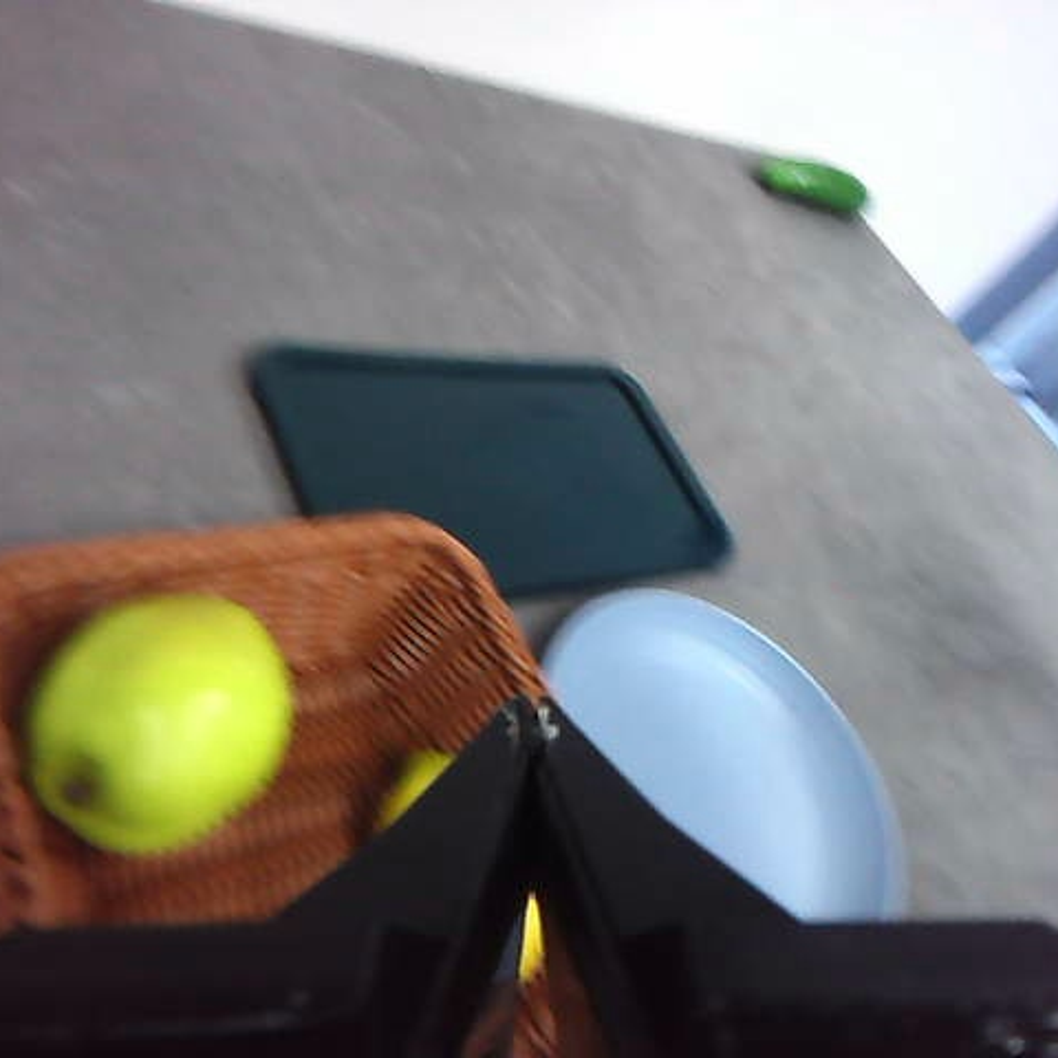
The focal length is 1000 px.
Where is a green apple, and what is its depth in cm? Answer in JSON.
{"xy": [164, 704], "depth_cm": 28.5}
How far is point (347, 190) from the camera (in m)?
0.651
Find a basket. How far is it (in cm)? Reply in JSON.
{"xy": [389, 618], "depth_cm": 41.3}
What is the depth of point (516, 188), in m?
0.771
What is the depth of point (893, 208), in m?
1.243
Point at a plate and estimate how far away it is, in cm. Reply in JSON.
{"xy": [702, 710], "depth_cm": 51.6}
